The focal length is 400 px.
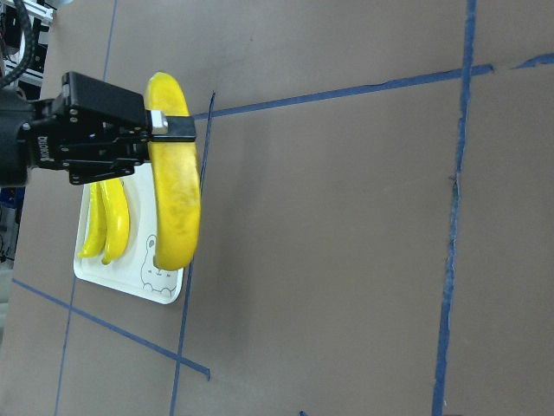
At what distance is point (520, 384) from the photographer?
0.347 m

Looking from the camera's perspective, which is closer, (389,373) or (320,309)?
(389,373)

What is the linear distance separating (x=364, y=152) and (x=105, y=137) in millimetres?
282

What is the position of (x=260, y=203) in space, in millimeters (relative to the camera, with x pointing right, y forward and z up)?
(-26, 571, 5)

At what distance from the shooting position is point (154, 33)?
32.14 inches

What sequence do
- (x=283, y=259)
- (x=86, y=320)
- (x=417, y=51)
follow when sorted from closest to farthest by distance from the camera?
(x=417, y=51) → (x=283, y=259) → (x=86, y=320)

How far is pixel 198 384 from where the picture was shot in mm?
604

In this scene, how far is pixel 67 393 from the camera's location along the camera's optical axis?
859mm

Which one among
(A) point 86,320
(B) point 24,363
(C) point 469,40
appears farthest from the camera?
(B) point 24,363

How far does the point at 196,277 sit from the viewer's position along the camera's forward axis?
25.10 inches

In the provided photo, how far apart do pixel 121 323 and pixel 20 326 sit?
0.508 m

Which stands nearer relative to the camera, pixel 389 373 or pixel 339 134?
pixel 389 373

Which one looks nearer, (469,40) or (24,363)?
(469,40)

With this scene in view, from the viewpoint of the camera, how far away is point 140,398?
2.271 feet

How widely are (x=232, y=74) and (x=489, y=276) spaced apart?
471 mm

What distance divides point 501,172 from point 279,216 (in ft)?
0.892

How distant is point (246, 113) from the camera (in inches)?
24.06

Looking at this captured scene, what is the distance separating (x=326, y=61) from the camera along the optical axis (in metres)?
0.526

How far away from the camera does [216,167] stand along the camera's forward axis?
64.0 centimetres

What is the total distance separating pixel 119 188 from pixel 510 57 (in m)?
0.683

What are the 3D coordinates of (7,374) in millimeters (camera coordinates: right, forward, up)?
(-738, 1084, -458)

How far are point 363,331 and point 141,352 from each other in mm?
441

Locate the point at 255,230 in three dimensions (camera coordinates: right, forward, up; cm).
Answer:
(-3.2, 56.9, -3.5)
